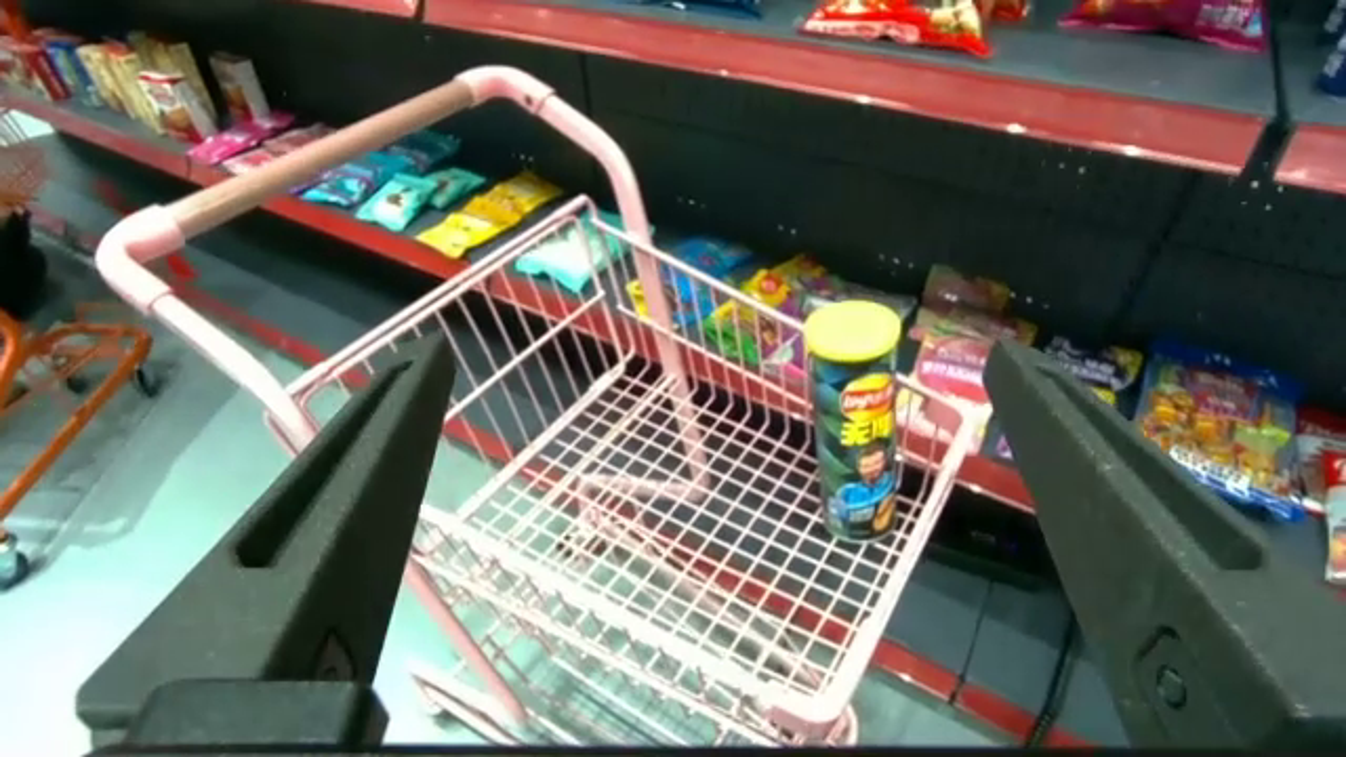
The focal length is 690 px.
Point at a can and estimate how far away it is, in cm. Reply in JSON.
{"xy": [852, 329], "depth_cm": 49.3}
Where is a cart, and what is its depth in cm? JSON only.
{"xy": [49, 354], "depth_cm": 173.7}
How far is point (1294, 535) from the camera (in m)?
0.700
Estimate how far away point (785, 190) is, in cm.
103.2
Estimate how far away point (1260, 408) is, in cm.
79.1
